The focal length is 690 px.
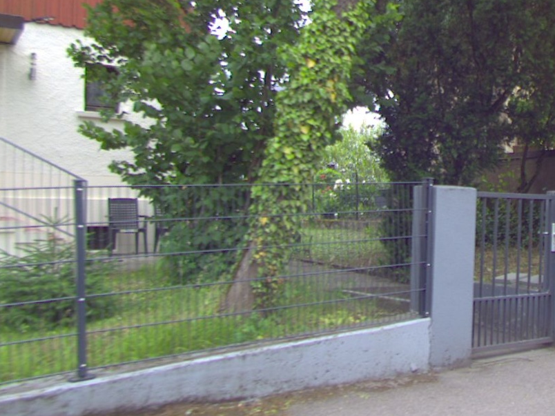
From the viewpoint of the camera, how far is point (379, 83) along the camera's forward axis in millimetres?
8928

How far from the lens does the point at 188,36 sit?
7980mm

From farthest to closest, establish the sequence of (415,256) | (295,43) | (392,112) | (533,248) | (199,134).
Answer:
(392,112) > (199,134) > (533,248) > (415,256) > (295,43)

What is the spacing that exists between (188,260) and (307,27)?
2.96 metres

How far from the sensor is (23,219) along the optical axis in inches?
401

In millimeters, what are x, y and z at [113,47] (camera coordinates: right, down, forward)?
(-2149, -2080, 9705)

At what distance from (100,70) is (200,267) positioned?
3.83 meters

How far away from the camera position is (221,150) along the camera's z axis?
25.8 feet

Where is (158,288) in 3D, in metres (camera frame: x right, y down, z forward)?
(-1.13, 0.76, 7.14)

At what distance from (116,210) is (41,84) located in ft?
7.25

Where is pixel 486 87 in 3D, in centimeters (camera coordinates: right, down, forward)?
(243, -135, 767)

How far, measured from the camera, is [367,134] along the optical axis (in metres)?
8.40

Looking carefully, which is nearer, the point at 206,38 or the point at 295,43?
the point at 295,43

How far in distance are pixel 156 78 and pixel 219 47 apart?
0.71 m

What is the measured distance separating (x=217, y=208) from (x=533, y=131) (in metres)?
4.11

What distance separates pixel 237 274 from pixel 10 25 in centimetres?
745

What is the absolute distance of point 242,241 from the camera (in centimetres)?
452

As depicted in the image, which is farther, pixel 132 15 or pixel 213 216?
pixel 132 15

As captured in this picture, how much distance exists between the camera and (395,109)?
881cm

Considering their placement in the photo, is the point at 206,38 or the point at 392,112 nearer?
the point at 206,38

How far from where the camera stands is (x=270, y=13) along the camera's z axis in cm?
681

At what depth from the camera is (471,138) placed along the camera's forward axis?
9043mm

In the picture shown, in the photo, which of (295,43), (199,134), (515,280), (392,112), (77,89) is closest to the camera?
(295,43)
